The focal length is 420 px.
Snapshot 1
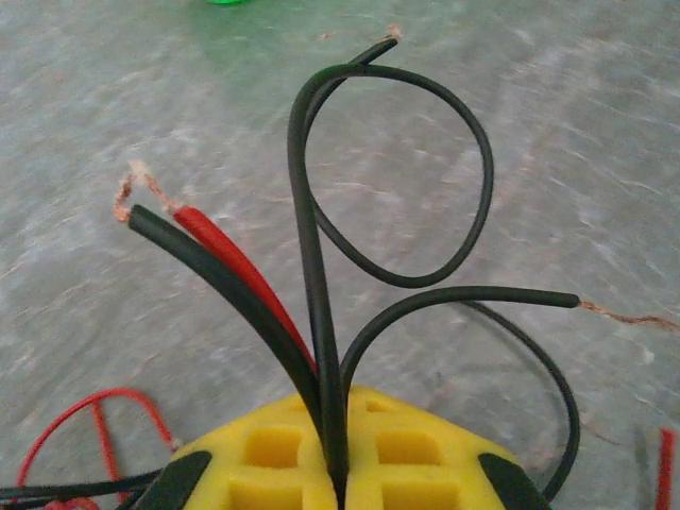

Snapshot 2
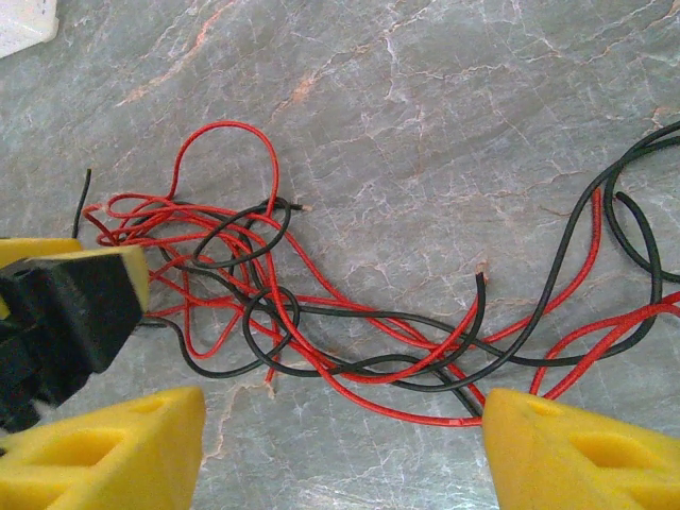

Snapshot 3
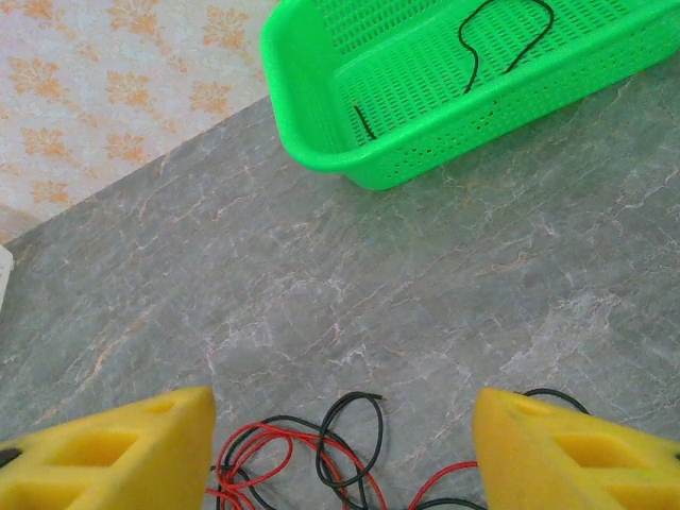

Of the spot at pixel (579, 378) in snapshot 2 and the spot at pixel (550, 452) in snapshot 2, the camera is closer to the spot at pixel (550, 452) in snapshot 2.
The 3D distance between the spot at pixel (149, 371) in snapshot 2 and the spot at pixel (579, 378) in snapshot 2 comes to 0.269 m.
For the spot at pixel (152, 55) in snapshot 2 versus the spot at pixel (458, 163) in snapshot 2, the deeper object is the spot at pixel (152, 55) in snapshot 2.
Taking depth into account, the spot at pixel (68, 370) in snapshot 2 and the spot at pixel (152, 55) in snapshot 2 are 0.264 m apart.
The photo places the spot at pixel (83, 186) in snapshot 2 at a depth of 0.356 m.
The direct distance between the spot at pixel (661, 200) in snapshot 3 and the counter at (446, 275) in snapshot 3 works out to 0.166 m.
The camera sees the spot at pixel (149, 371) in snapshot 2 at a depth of 0.294 m.
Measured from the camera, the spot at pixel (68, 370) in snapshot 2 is 0.192 m away.
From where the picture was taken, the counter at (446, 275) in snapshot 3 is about 0.347 m away.
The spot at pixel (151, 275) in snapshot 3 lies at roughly 0.491 m from the camera.
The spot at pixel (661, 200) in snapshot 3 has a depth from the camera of 0.305 m.
